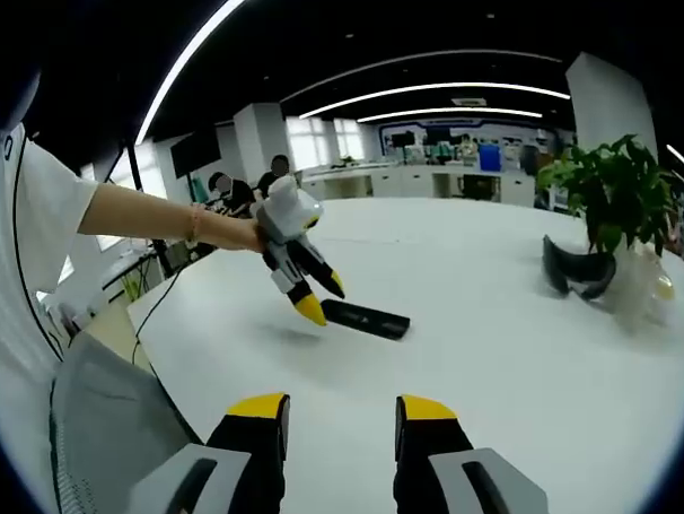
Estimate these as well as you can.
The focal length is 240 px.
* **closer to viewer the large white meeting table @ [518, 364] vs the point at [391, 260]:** the large white meeting table @ [518, 364]
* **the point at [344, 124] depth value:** 445.8 centimeters
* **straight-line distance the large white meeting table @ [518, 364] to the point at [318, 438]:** 24.6 centimeters
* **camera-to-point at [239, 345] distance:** 33.5 centimeters
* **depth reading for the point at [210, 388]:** 25.5 centimeters
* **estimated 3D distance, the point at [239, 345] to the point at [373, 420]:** 24.0 centimeters
